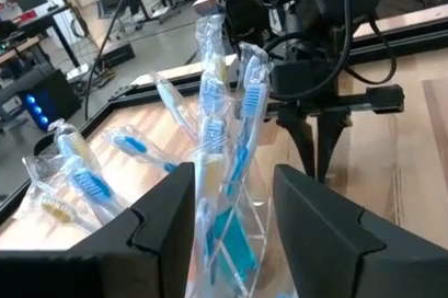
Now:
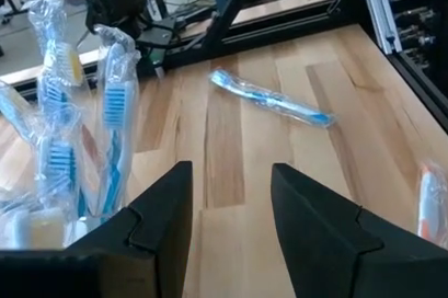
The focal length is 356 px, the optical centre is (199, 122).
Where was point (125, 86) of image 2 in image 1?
[260, 86]
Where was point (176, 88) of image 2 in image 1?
hidden
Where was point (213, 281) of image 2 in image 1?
hidden
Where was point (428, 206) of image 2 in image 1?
out of view
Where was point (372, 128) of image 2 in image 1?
out of view
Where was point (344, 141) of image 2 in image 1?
out of view
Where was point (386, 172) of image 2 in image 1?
out of view
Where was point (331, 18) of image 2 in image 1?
out of view
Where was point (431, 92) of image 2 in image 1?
out of view
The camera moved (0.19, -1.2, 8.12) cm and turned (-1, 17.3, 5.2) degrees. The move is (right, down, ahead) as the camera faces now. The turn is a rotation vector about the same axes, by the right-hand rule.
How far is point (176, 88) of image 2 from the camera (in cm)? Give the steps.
Same point in image 1: hidden, so can't triangulate
Estimated depth ≈ 54.1 cm
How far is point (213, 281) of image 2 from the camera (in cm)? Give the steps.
Same point in image 1: hidden, so can't triangulate
Estimated depth ≈ 27.2 cm
